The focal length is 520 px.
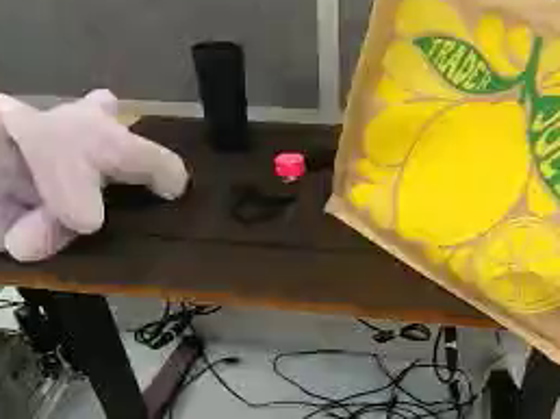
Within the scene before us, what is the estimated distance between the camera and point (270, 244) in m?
0.74

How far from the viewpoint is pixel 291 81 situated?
117.0 cm

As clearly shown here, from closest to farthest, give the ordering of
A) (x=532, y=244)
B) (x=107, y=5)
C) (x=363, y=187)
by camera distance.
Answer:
(x=532, y=244), (x=363, y=187), (x=107, y=5)

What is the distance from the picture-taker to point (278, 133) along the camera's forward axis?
111.1 cm

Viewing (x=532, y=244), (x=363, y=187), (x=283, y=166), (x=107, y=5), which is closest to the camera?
(x=532, y=244)

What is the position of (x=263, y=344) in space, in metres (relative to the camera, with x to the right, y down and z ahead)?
(-0.051, 0.386, 1.498)

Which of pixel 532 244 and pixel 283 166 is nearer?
pixel 532 244

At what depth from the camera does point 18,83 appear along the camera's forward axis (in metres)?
1.34

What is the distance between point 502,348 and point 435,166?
2.602 ft

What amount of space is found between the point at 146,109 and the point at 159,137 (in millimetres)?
202

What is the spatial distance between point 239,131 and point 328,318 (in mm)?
595

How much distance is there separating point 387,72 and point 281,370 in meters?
0.94

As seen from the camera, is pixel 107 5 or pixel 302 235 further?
pixel 107 5

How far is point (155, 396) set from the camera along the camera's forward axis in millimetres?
1298

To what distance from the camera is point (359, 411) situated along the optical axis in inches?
48.73

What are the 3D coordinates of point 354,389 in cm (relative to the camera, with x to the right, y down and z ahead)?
(19.4, 46.9, 131.0)

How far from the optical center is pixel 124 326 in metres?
1.58

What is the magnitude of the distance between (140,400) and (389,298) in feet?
2.61

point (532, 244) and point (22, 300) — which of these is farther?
point (22, 300)

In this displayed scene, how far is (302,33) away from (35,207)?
623 millimetres

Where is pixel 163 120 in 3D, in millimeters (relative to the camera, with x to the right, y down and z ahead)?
(-230, -169, 1198)

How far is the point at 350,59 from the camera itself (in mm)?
1133

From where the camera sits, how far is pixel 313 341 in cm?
145.1
